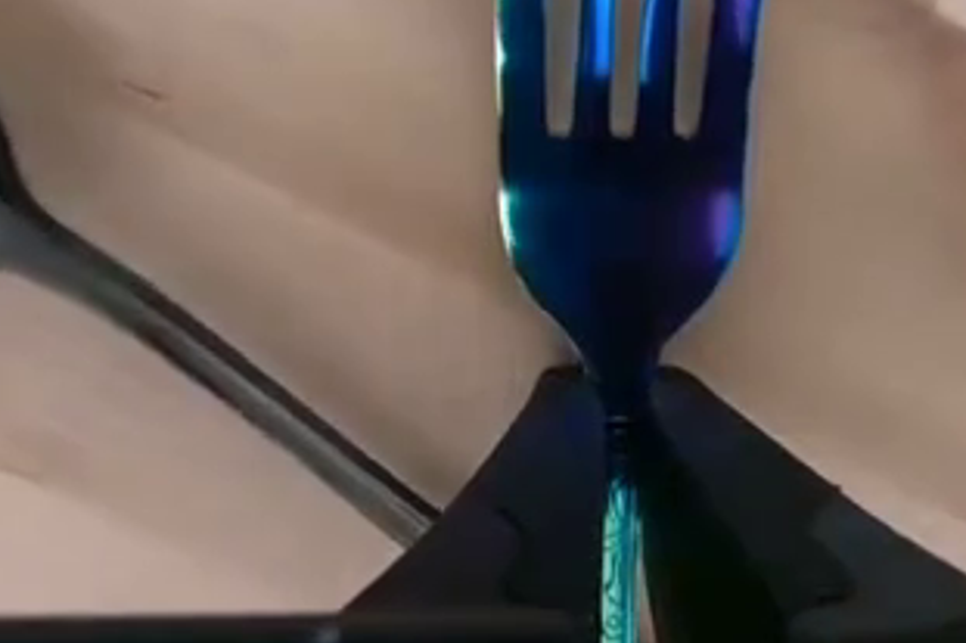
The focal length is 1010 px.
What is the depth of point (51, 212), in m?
0.10
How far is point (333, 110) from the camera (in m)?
0.10
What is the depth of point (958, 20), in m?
0.09
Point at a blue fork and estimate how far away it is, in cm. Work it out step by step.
Location: (619, 203)
Opposite edges: (500, 208), (742, 225)
Apparent size = √((742 - 500)² + (225 - 208)²) = 243 px
Physical size ≈ 2.2 cm
Distance = focal length · physical size / apparent size = 1010 · 2.2 / 243 = 9.1 cm
